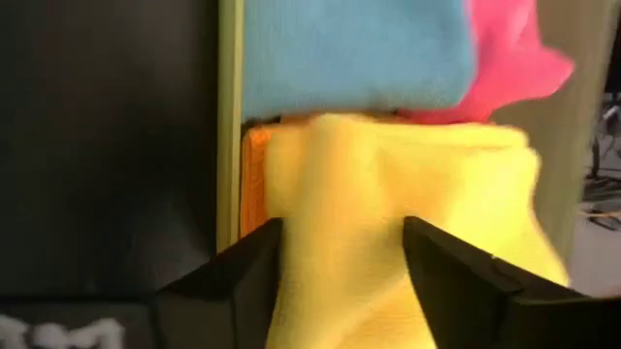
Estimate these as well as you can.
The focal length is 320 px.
gripper aim correction toward the yellow towel at (361, 173) - right 0.2 inches, up 0.8 inches
